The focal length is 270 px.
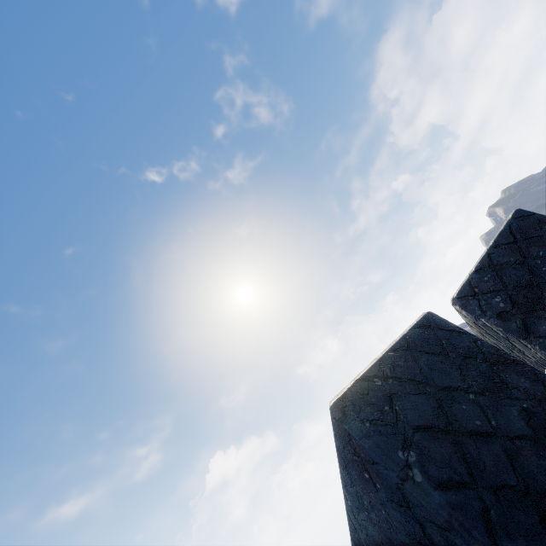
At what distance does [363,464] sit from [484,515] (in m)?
0.51

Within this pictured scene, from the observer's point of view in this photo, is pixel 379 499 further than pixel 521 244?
No

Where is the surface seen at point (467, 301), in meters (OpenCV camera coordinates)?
(2.16, 0.32, 3.03)

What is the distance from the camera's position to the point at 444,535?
118cm

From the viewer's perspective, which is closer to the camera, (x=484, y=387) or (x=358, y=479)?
(x=358, y=479)

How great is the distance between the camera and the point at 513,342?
293 centimetres

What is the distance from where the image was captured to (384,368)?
1757 mm

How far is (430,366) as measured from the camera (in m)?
1.80

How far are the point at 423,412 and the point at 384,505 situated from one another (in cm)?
52

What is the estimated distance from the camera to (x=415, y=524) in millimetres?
1291

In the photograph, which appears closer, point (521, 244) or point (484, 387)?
point (484, 387)

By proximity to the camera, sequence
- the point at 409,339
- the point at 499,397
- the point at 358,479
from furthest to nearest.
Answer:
the point at 409,339 → the point at 499,397 → the point at 358,479

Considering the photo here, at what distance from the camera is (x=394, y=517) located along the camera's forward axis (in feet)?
4.57

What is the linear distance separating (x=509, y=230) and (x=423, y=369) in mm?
2414

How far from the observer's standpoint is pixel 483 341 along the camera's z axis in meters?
2.03

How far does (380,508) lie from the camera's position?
146cm

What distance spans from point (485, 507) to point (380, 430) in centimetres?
48

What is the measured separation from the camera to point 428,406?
1559mm

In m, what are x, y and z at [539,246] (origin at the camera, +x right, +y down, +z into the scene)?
(2.83, -0.28, 2.90)

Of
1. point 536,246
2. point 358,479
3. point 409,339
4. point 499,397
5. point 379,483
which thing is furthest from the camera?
point 536,246

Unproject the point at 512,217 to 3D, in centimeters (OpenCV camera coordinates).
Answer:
(273, -63, 312)

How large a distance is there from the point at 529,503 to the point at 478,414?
40 centimetres

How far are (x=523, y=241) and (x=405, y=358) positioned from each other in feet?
7.74
